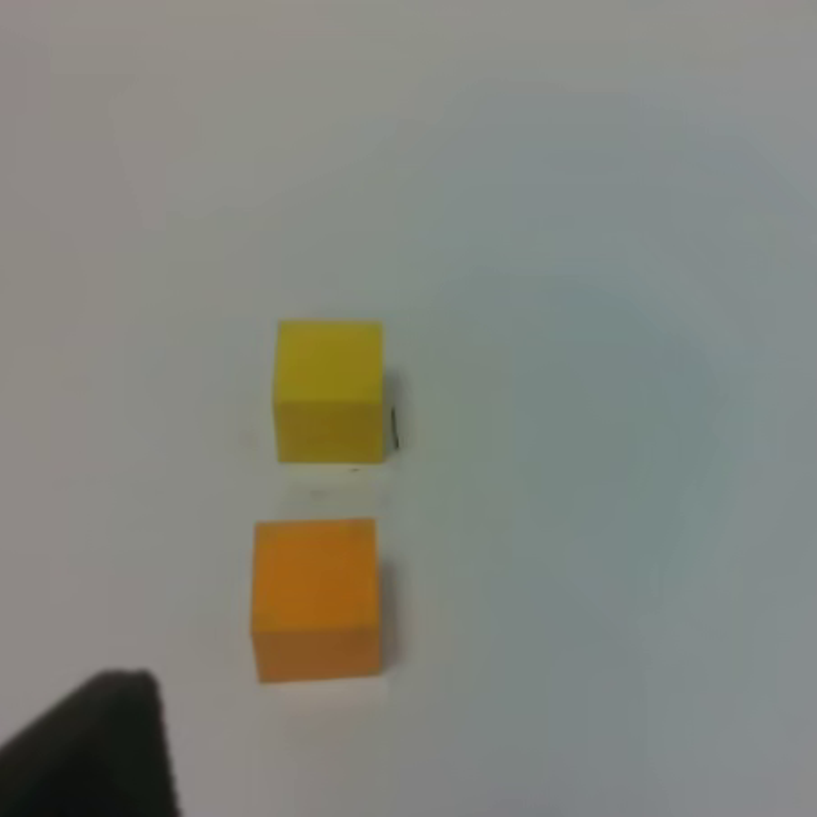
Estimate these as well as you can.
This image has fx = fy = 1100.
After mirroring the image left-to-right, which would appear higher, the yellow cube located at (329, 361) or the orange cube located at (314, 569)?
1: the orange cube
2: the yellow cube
2
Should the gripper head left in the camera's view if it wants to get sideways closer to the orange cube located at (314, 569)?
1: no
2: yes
2
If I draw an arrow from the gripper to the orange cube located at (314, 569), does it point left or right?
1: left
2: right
1
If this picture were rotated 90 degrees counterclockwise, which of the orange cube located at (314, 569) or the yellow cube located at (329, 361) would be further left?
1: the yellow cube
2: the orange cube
1
